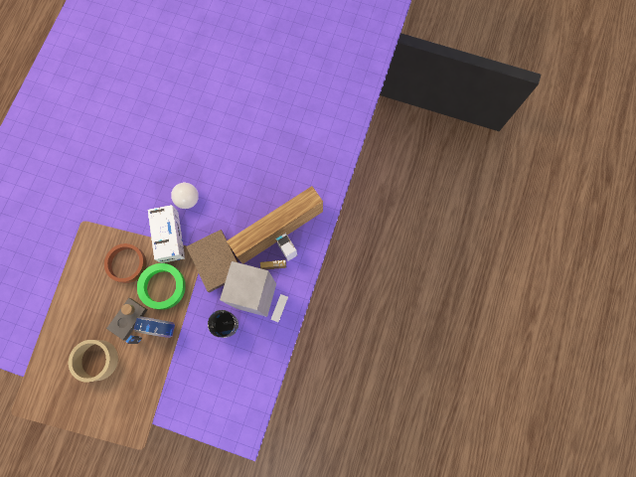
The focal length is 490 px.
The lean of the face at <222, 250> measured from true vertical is 90°.
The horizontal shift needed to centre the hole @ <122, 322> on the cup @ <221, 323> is 9.4 in.
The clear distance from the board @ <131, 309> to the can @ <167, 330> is 0.4 in.
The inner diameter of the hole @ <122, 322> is 1.0 in.
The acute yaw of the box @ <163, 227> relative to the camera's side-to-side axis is 78°.
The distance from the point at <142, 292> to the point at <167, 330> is 4.9 in.
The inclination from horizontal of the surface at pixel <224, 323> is 0°.
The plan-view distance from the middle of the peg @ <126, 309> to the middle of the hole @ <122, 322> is 1.3 in.
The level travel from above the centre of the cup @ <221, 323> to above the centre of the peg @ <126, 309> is 8.9 in.
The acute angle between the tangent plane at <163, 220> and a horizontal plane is 0°.
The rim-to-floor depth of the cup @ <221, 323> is 2.7 in.
